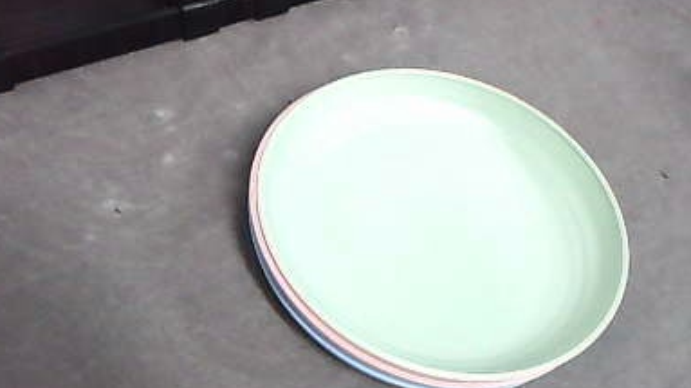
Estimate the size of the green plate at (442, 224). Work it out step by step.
Actual size ~ 20.6 cm
Edge pixels: (265, 136), (614, 311)
Apparent size = sqrt((614 - 265)**2 + (311 - 136)**2) = 390 px
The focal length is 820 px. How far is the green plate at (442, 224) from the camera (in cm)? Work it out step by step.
Depth = focal length * actual size / apparent size = 820 * 20.6 / 390 = 43.3 cm
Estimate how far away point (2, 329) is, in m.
0.38
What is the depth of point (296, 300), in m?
0.40
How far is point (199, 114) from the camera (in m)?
0.47
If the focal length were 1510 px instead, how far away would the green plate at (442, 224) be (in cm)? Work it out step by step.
Depth = focal length * actual size / apparent size = 1510 * 20.6 / 390 = 79.8 cm
